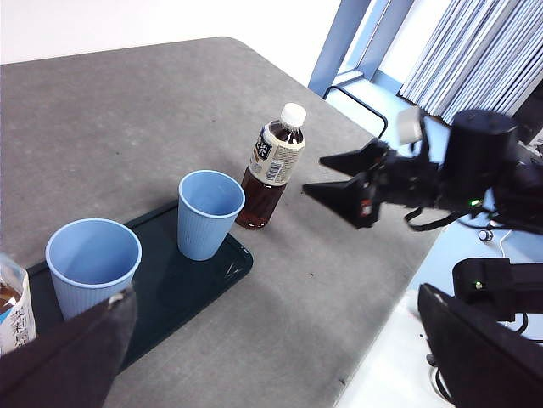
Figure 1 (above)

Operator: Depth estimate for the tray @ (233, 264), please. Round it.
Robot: 56 cm
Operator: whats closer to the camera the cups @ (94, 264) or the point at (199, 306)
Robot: the cups @ (94, 264)
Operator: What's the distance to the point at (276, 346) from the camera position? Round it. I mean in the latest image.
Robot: 50 cm
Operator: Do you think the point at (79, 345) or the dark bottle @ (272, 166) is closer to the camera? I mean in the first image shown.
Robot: the point at (79, 345)
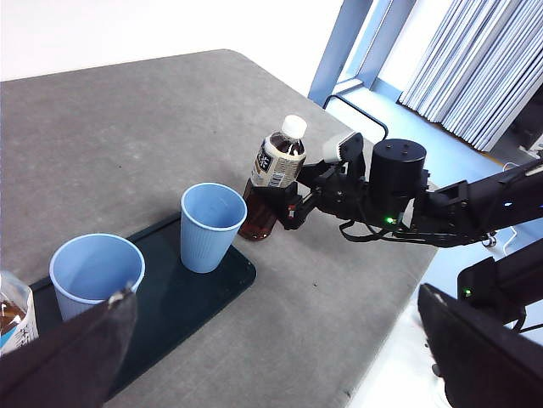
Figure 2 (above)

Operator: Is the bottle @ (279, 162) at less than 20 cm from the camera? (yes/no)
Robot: no
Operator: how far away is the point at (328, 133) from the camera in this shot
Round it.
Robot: 99 cm
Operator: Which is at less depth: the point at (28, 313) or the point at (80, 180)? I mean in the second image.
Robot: the point at (28, 313)
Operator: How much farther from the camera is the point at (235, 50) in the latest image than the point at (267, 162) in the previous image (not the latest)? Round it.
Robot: 67 cm
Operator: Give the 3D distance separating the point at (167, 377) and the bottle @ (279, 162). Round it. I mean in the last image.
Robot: 29 cm
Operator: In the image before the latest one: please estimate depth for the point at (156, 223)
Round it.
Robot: 57 cm
